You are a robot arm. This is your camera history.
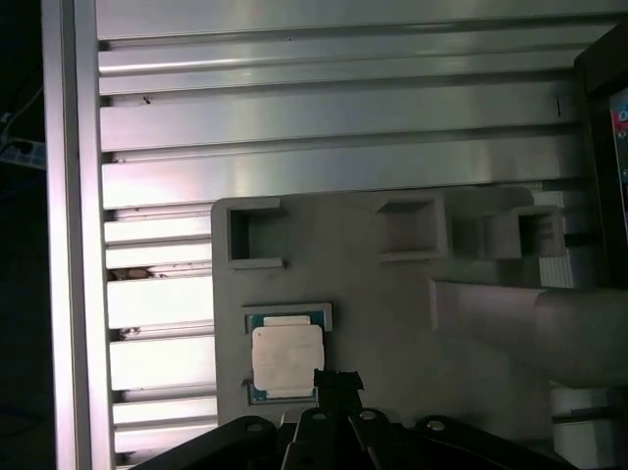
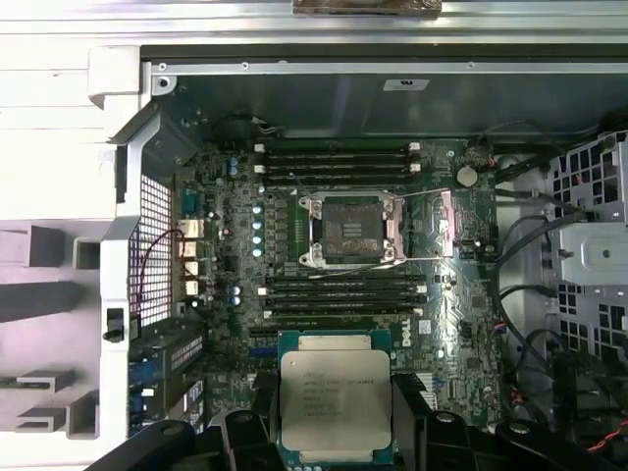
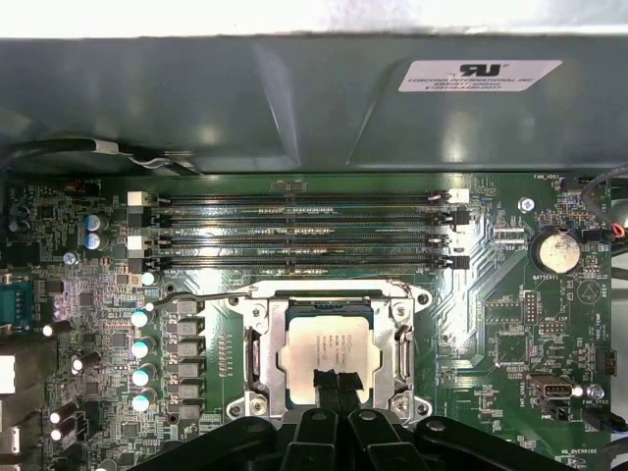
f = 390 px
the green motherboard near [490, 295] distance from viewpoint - 196 mm
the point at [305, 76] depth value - 84 mm
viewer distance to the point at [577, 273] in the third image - 196 mm
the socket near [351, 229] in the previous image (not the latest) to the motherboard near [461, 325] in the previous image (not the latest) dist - 142 mm
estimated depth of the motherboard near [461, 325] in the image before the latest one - 375 mm
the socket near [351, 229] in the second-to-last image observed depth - 378 mm
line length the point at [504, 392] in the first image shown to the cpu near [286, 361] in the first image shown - 146 mm
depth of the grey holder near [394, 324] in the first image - 254 mm
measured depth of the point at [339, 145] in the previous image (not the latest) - 384 mm
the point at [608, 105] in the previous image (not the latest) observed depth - 311 mm
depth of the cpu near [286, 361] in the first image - 236 mm
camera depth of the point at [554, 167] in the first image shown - 271 mm
